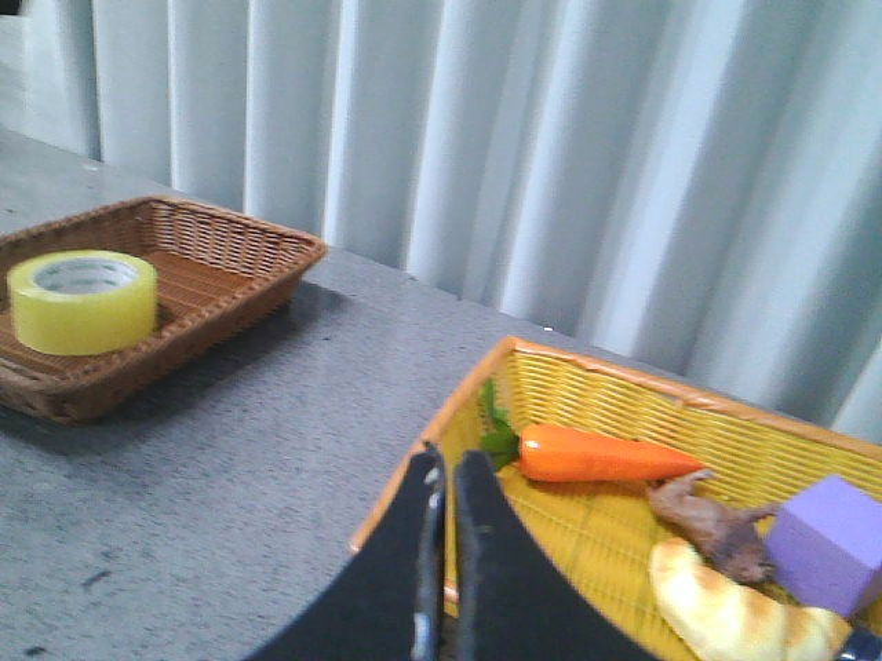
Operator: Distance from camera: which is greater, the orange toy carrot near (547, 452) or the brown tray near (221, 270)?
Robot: It would be the brown tray.
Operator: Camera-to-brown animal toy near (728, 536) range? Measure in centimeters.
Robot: 44.4 cm.
